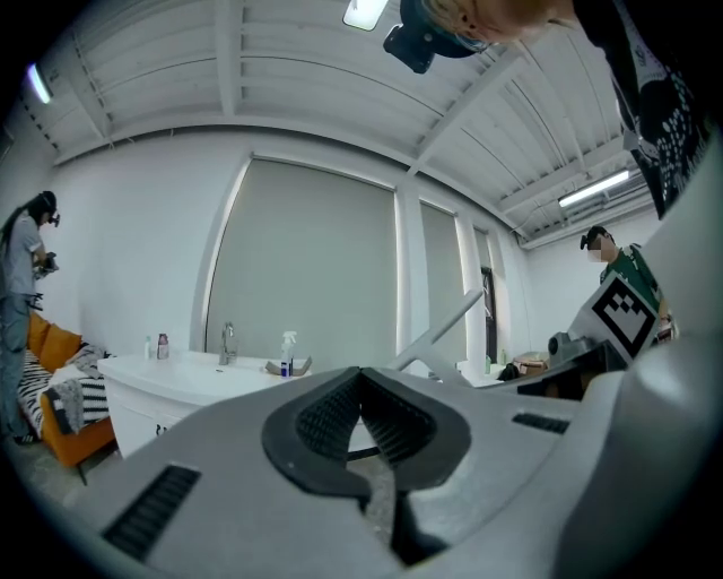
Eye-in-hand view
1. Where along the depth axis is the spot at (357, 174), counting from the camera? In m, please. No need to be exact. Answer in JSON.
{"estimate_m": 1.7}
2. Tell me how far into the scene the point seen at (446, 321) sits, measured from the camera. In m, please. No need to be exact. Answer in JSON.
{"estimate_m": 0.2}
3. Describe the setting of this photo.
It is an indoor room with white walls, a white beamed ceiling and tall windows covered by blinds.
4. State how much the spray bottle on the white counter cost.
I can't tell what the spray bottle cost from a photo.
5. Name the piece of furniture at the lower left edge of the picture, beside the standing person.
It is an orange sofa with cushions and black-and-white striped fabric on it.
